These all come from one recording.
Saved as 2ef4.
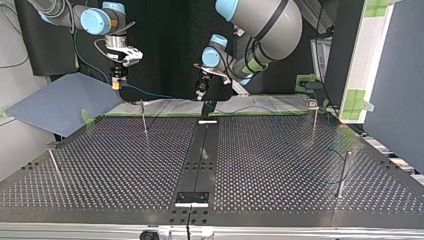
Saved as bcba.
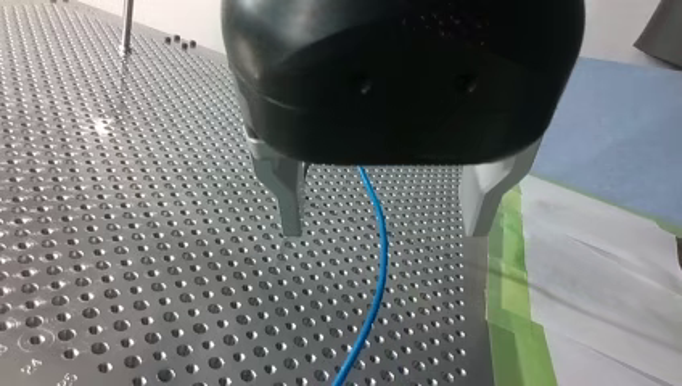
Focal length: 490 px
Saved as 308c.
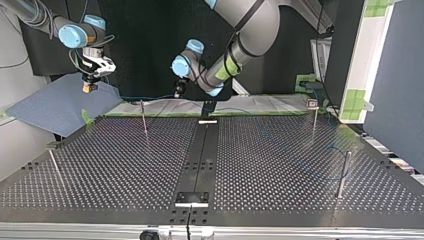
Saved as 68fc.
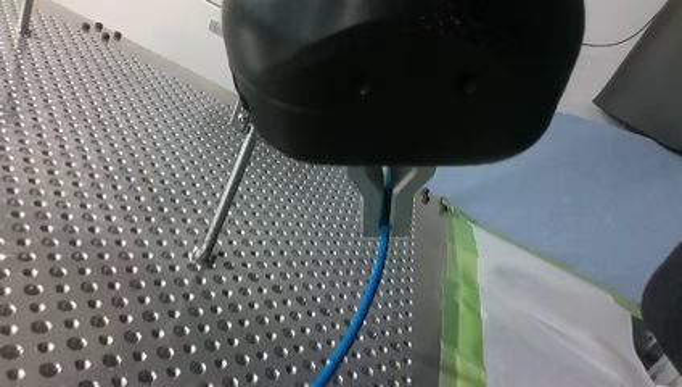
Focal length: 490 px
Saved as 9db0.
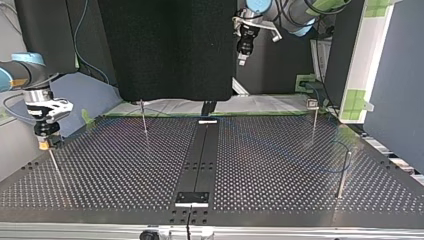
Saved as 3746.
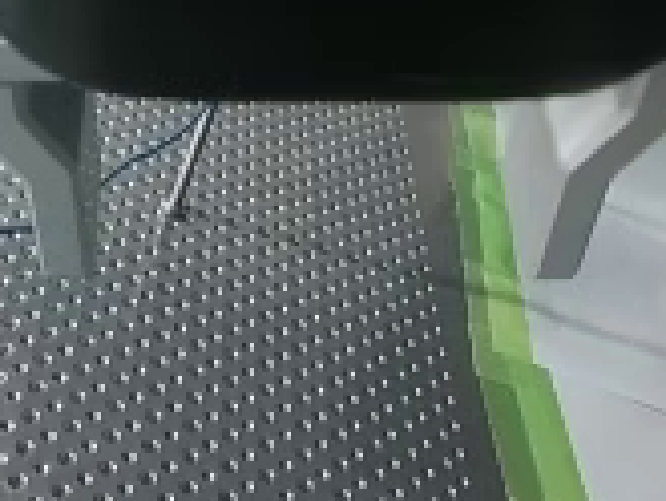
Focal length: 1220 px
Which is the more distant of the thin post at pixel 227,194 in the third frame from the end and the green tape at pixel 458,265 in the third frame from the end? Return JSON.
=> {"answer": "green tape"}
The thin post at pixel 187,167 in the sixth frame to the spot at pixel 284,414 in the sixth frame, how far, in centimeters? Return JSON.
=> {"answer_cm": 16.8}
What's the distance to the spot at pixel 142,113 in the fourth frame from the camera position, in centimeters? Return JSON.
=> {"answer_cm": 52.4}
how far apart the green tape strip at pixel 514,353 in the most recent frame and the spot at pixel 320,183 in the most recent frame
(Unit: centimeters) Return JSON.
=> {"answer_cm": 17.3}
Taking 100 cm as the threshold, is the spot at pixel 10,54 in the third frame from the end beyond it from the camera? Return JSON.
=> {"answer": false}
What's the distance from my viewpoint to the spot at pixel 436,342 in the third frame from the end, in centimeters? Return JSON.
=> {"answer_cm": 40.2}
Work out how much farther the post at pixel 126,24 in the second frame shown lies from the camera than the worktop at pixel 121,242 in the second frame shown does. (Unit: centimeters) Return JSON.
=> {"answer_cm": 34.0}
